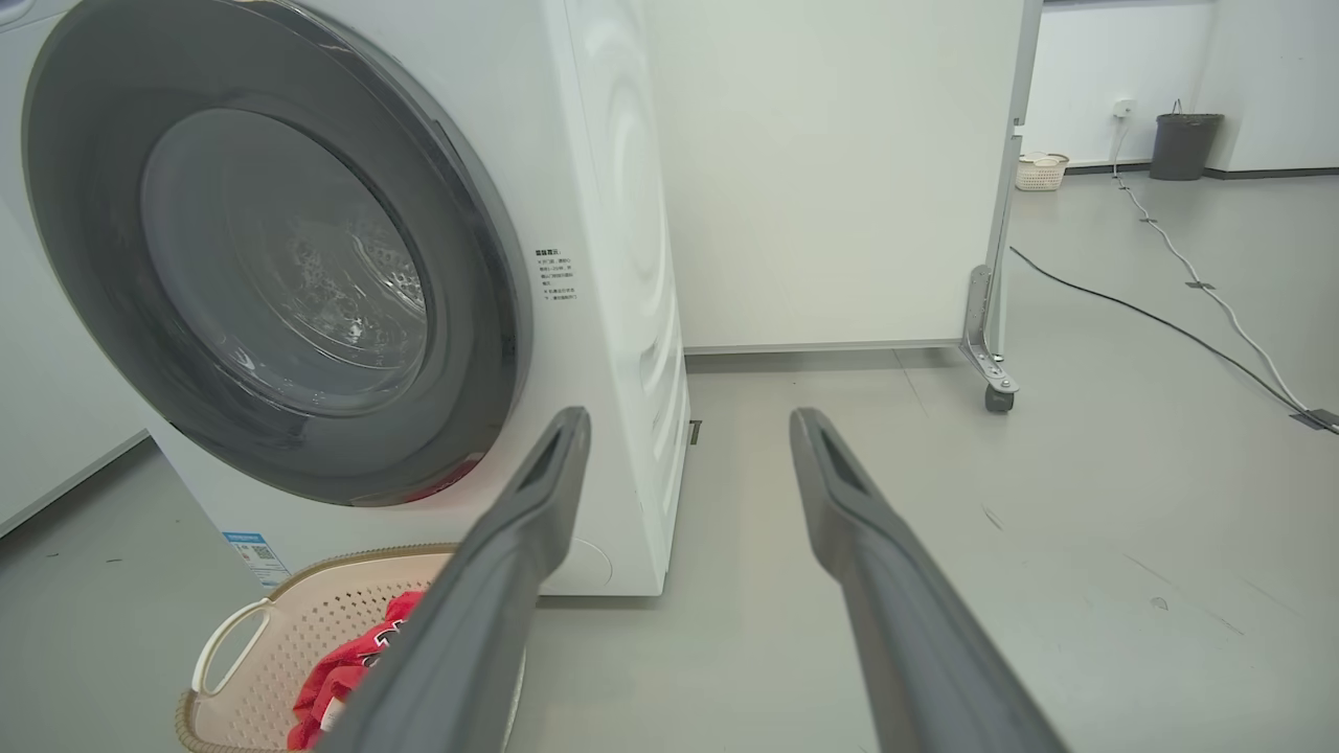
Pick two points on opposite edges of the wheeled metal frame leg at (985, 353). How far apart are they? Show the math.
Actual size ~ 27.2 cm
Opposite edges: (969, 279), (998, 412)
Size in pixels = sqrt((998 - 969)**2 + (412 - 279)**2) = 136 px
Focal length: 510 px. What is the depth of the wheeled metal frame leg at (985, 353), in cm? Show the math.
Depth = focal length * actual size / size in pixels = 510 * 27.2 / 136 = 102.0 cm
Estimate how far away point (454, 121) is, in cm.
39.8
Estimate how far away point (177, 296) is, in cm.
47.0
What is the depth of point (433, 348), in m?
0.471
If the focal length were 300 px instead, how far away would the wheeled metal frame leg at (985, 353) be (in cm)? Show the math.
Depth = focal length * actual size / size in pixels = 300 * 27.2 / 136 = 60.0 cm
